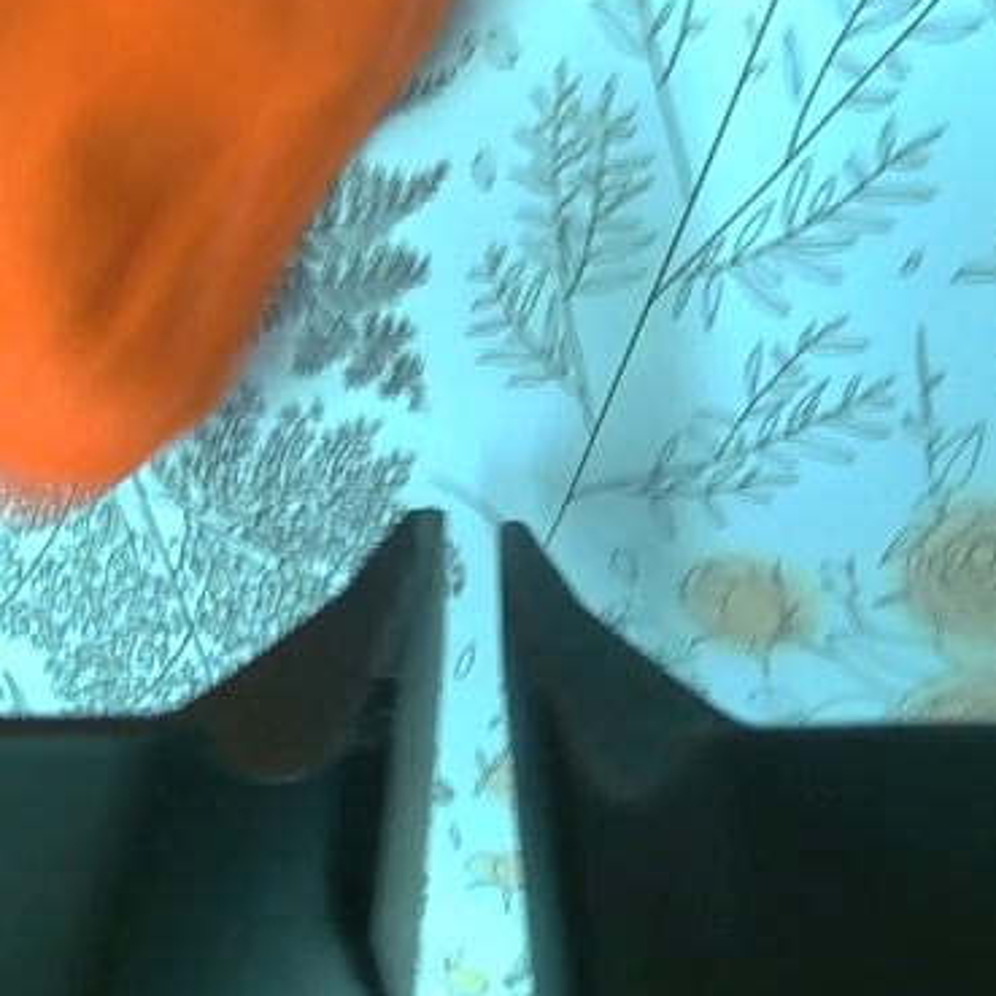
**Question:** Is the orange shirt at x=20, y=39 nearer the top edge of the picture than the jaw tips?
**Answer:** Yes.

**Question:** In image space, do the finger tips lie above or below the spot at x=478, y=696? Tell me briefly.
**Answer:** The finger tips appear above the spot at x=478, y=696 in the frame.

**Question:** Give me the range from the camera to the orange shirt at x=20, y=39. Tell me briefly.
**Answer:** From the viewpoint of this photo, the orange shirt at x=20, y=39 is 13.2 cm away.

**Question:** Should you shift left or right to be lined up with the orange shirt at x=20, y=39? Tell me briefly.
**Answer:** With respect to the fingers, the orange shirt at x=20, y=39 is located on the left.

